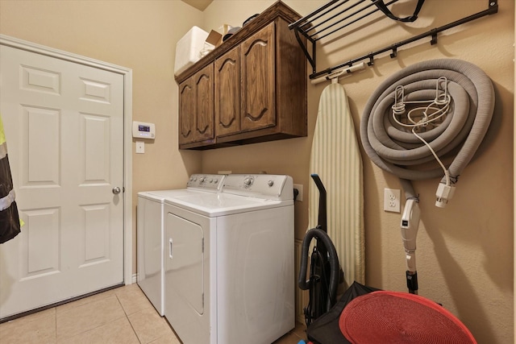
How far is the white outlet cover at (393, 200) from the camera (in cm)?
129.8
